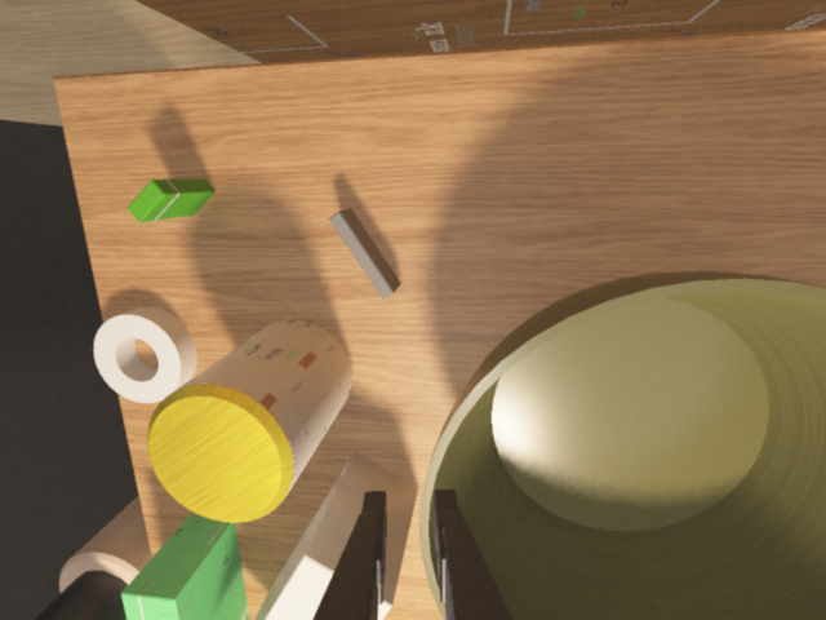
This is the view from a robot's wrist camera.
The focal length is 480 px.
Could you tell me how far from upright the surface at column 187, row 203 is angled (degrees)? ~0 degrees
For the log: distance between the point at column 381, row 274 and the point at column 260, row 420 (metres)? ~0.105 m
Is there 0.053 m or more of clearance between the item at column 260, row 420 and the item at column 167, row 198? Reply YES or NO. YES
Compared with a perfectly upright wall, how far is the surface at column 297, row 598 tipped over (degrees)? ~90 degrees
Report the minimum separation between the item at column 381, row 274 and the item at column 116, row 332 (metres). ~0.139 m
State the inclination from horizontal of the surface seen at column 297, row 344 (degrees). ~90 degrees
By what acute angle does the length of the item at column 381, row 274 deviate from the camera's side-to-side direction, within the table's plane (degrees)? ~56 degrees
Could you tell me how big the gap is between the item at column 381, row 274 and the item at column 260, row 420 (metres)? ~0.049 m
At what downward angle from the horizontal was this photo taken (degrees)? ~72 degrees
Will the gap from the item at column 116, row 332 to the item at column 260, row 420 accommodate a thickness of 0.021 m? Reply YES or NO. YES
